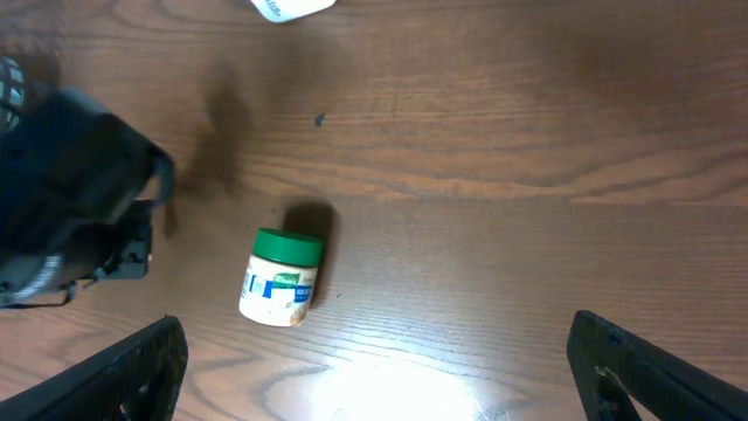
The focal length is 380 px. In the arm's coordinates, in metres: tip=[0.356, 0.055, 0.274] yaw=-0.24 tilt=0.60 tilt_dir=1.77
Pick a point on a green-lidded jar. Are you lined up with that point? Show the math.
Green-lidded jar: at (286, 252)
Spot straight below the gripper: (452, 276)
Error right in the image ≈ -0.145 m
Error up in the image ≈ 0.022 m
Image right, in the arm's axes = (cos(yaw), sin(yaw)) = (cos(-0.24), sin(-0.24)) = (0.971, -0.238)
Image up, in the arm's axes = (-sin(yaw), cos(yaw)) = (0.238, 0.971)
Move = error right * image right + error up * image up = -0.145 * (0.971, -0.238) + 0.022 * (0.238, 0.971) = (-0.136, 0.056) m
New position = tip + move = (0.356, 0.055) + (-0.136, 0.056) = (0.220, 0.111) m
Length of the move = sqrt((-0.136)^2 + 0.056^2) = 0.147 m
Lined up (within 0.02 m)? 0.147 >= 0.02, so no
